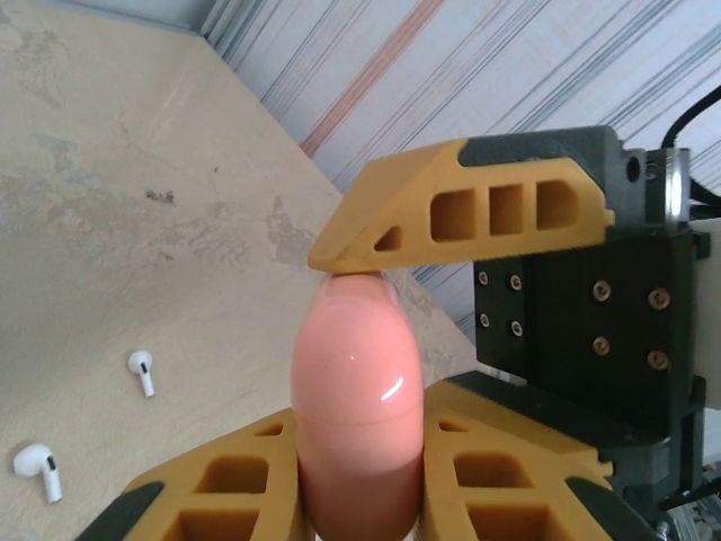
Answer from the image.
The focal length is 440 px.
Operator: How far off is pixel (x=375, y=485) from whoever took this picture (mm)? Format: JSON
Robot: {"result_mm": 64}
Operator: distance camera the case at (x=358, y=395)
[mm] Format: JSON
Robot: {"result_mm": 62}
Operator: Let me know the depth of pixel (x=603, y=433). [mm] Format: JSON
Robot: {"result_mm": 114}
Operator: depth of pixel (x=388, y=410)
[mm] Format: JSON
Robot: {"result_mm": 63}
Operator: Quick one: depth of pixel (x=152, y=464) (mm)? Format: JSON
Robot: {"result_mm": 280}
